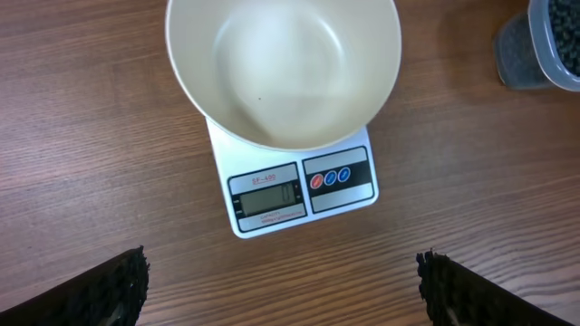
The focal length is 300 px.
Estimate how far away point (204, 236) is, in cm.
28.9
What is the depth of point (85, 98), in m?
0.277
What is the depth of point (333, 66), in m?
0.274
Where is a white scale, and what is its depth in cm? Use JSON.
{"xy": [288, 188], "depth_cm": 28.6}
